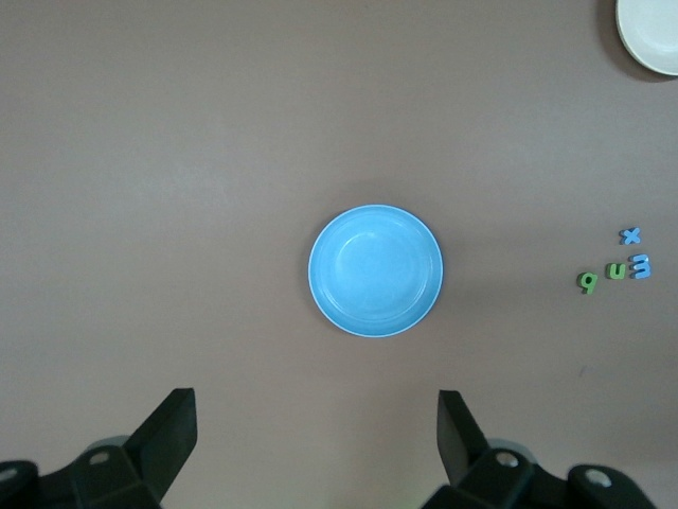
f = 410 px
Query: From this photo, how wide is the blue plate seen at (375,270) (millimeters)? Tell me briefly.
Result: Around 199 mm, I'd say.
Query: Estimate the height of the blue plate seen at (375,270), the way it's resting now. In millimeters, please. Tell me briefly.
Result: I'd say 22 mm.
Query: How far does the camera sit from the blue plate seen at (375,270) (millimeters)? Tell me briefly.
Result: Close to 630 mm.
